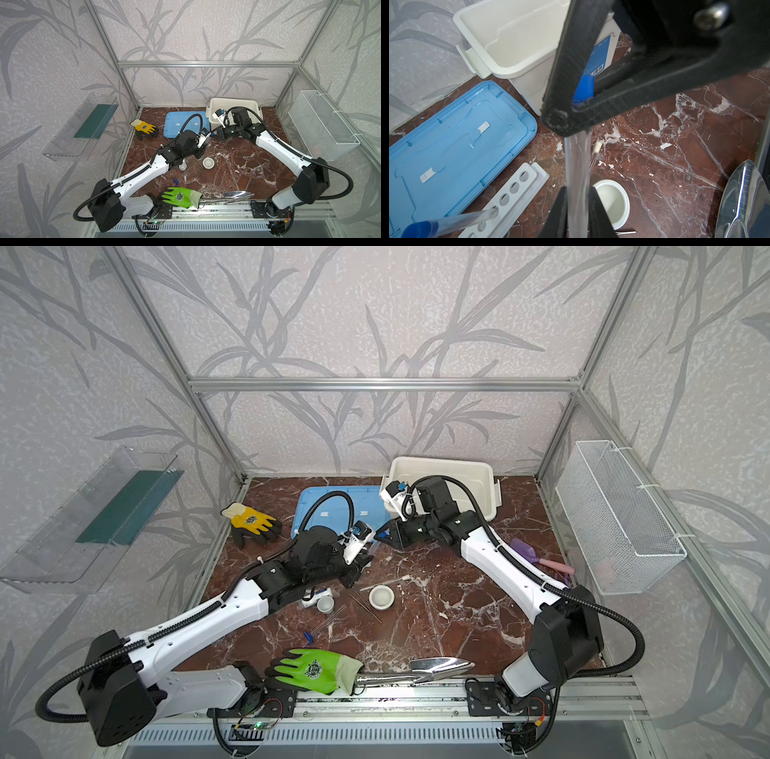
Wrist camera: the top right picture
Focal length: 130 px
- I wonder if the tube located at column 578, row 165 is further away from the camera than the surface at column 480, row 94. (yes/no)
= no
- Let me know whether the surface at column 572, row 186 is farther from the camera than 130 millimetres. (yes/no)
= no
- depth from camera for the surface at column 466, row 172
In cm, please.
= 29.2
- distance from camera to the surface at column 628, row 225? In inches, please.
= 9.6
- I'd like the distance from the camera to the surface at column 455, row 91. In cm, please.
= 40.9
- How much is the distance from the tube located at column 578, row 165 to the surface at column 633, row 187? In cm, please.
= 24.5
